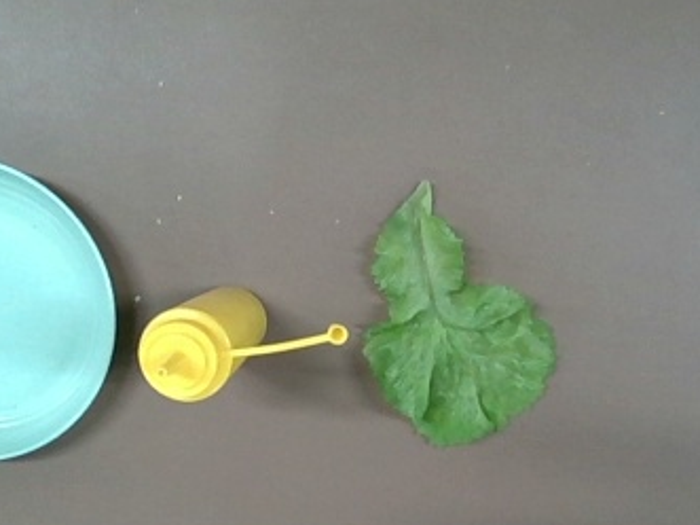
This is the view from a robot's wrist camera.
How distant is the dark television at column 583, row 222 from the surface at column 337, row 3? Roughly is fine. dark television not visible
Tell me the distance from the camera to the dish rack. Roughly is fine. not found
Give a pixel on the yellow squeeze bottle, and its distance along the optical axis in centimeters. column 199, row 346, 39 cm
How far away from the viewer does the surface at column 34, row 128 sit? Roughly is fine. ~54 cm
